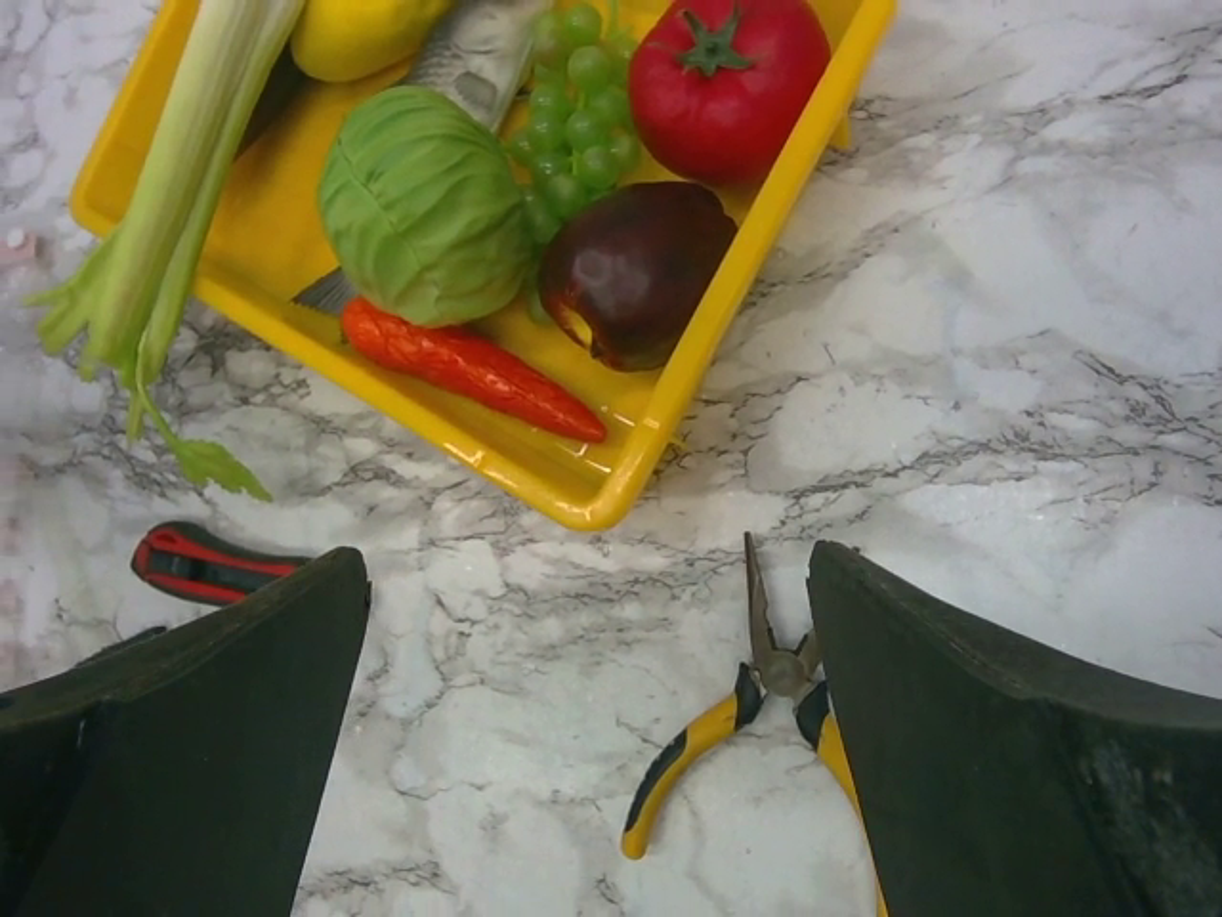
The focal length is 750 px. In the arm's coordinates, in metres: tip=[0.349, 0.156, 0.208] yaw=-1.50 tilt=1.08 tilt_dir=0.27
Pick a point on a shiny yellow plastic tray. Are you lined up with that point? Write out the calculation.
Shiny yellow plastic tray: at (264, 249)
Going straight down, the gripper lands at: (747, 579)
Gap right in the image ≈ -0.278 m
Gap up in the image ≈ 0.196 m
Image right, in the arm's axes = (cos(yaw), sin(yaw)) = (cos(-1.50), sin(-1.50)) = (0.071, -0.997)
Image up, in the arm's axes = (-sin(yaw), cos(yaw)) = (0.997, 0.071)
Move = gap right * image right + gap up * image up = -0.278 * (0.071, -0.997) + 0.196 * (0.997, 0.071) = (0.176, 0.291) m
Goal = tip + move = (0.349, 0.156) + (0.176, 0.291) = (0.525, 0.447) m
Distance to move = sqrt(0.176^2 + 0.291^2) = 0.340 m
Lined up (within 0.02 m)? 0.340 >= 0.02, so no
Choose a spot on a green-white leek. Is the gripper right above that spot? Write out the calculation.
Green-white leek: at (125, 300)
Going straight down, the gripper lands at: (747, 579)
Gap right in the image ≈ -0.270 m
Gap up in the image ≈ 0.129 m
Image right, in the arm's axes = (cos(yaw), sin(yaw)) = (cos(-1.50), sin(-1.50)) = (0.071, -0.997)
Image up, in the arm's axes = (-sin(yaw), cos(yaw)) = (0.997, 0.071)
Move = gap right * image right + gap up * image up = -0.270 * (0.071, -0.997) + 0.129 * (0.997, 0.071) = (0.109, 0.278) m
Goal = tip + move = (0.349, 0.156) + (0.109, 0.278) = (0.458, 0.434) m
Distance to move = sqrt(0.109^2 + 0.278^2) = 0.299 m
Lined up (within 0.02 m)? 0.299 >= 0.02, so no
